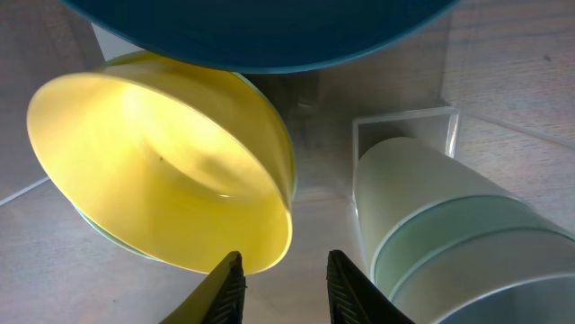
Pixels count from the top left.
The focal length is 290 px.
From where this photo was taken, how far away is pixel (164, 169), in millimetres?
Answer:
184 millimetres.
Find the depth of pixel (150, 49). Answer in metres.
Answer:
0.097 metres.
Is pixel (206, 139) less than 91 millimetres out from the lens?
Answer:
No.
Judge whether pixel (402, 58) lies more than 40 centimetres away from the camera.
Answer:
No.
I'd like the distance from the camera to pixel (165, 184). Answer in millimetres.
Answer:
185 millimetres.
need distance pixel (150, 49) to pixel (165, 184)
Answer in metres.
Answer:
0.107 metres.
